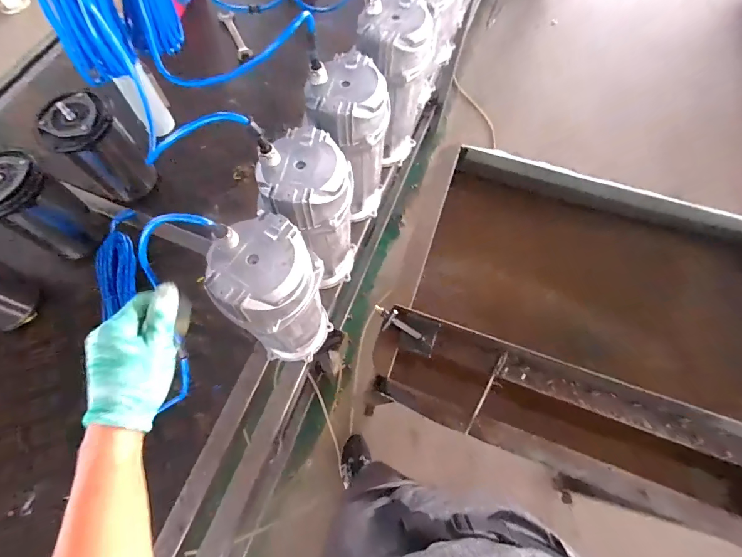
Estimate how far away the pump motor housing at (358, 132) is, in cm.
64.8
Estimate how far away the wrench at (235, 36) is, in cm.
103.7
